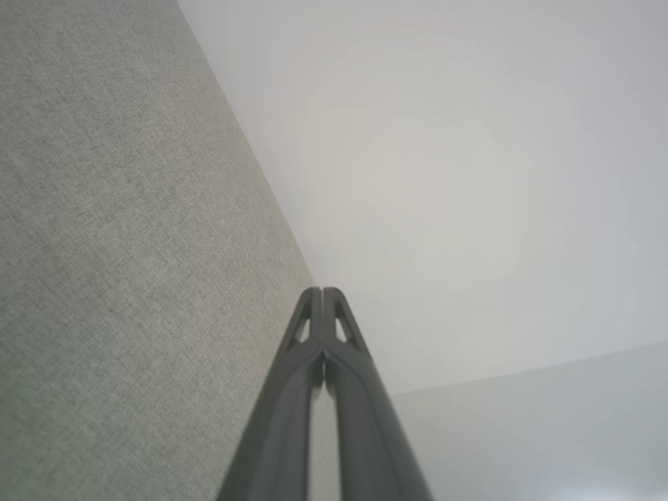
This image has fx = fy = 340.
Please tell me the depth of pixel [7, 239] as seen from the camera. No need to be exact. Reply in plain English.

Pixel [7, 239] sits about 14cm away.

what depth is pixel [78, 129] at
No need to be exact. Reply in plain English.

18cm.

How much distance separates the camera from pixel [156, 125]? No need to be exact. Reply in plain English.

Somewhere near 24cm.

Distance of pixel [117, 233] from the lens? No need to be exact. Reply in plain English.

That's 19cm.

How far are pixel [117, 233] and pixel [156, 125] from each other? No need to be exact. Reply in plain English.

Estimated: 10cm.

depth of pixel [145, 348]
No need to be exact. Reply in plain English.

Approximately 18cm.

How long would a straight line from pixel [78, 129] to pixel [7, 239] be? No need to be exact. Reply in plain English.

My estimate is 8cm.

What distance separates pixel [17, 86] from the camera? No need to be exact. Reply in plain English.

16cm, roughly.

